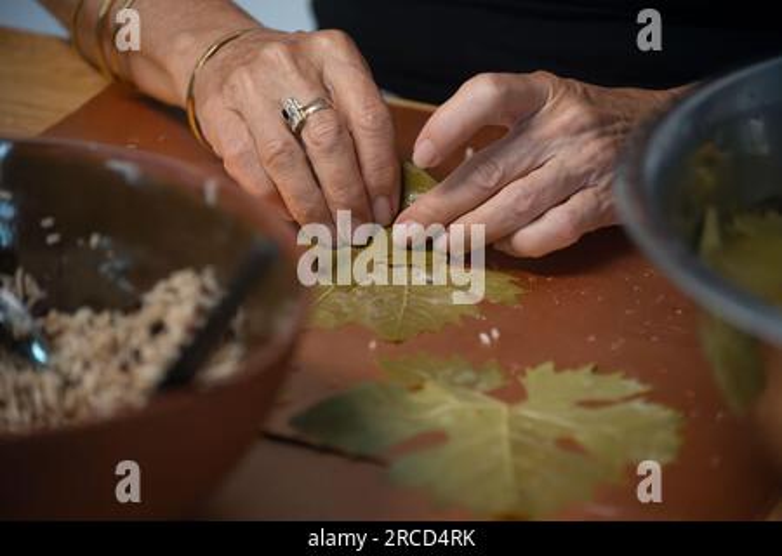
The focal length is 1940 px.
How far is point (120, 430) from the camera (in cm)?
62.7
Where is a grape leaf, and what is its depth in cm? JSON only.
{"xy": [501, 433], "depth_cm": 73.3}
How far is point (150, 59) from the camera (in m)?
0.943
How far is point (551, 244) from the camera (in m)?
0.836
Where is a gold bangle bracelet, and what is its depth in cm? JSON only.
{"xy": [193, 82], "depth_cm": 91.3}
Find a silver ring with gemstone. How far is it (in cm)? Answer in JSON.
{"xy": [301, 112], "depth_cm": 85.9}
